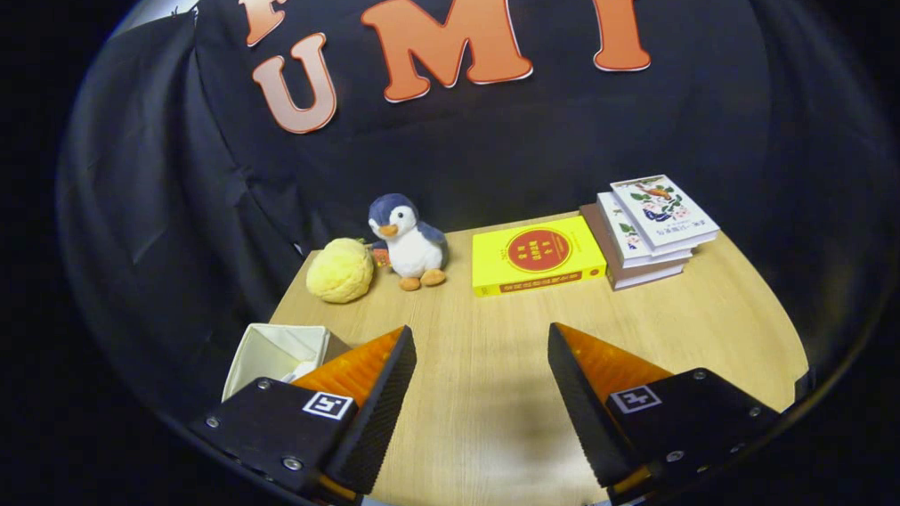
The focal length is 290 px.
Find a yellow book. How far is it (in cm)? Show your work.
Pixel: (537, 258)
Edges: (472, 267), (597, 245)
Apparent span = sqrt((597 - 472)**2 + (267 - 245)**2) = 127 px
Real span ~ 25.8 cm
Depth = focal length * real span / apparent span = 290 * 25.8 / 127 = 58.9 cm
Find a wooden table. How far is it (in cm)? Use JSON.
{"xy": [485, 405], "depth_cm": 34.3}
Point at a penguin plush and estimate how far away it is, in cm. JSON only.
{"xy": [409, 240], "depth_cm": 57.8}
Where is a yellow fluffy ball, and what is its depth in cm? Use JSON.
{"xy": [340, 270], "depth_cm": 55.9}
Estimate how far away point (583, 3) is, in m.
0.432
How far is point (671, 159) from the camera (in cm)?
63.4
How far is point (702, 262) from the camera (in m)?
0.453
